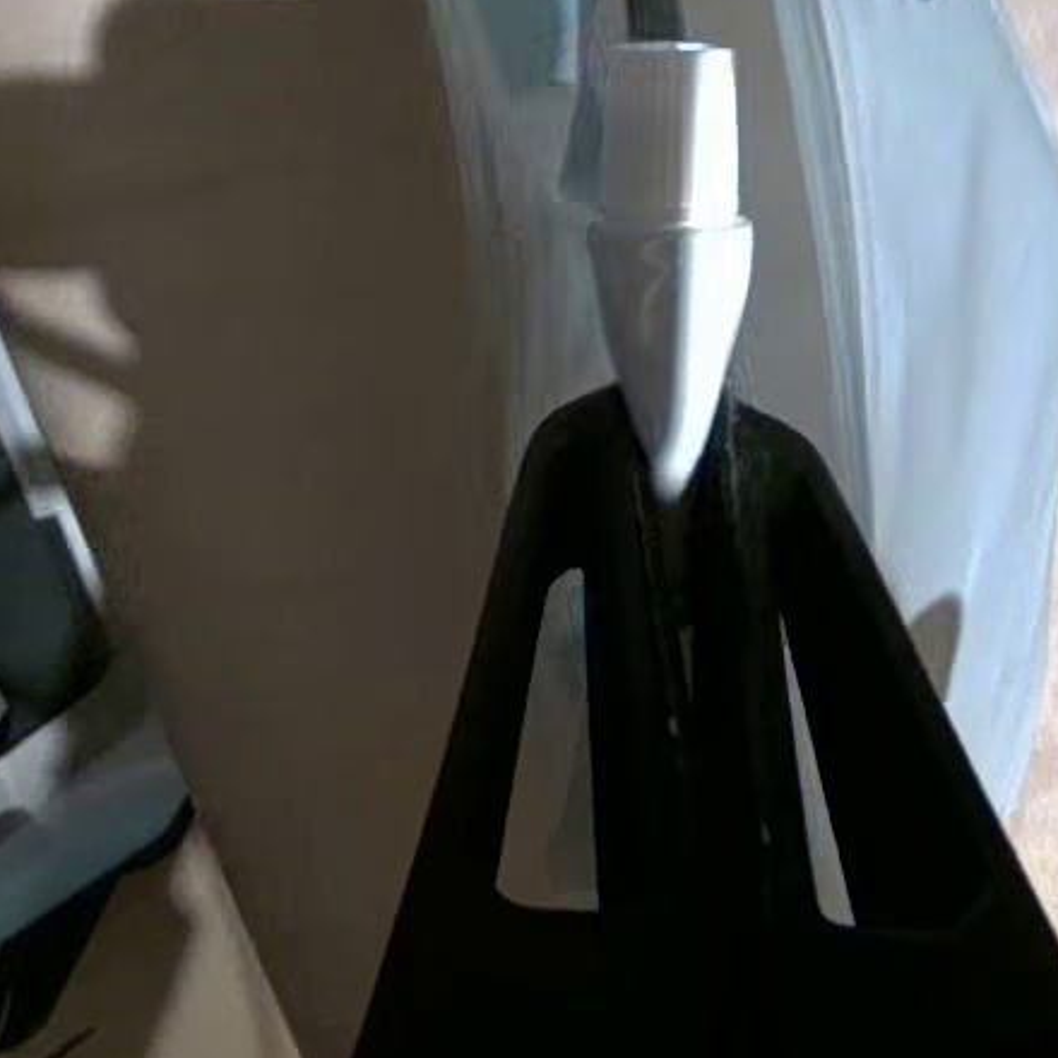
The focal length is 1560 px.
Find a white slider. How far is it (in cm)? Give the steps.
Position in the image: (674, 234)
Edge pixels: (670, 44), (670, 503)
Size in the image = 503 - 44 = 459 px
Physical size ~ 3.2 cm
Depth = focal length * physical size / size in the image = 1560 * 3.2 / 459 = 10.9 cm
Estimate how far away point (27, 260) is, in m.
0.219
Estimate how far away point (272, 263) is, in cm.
21.5
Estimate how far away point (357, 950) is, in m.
0.240
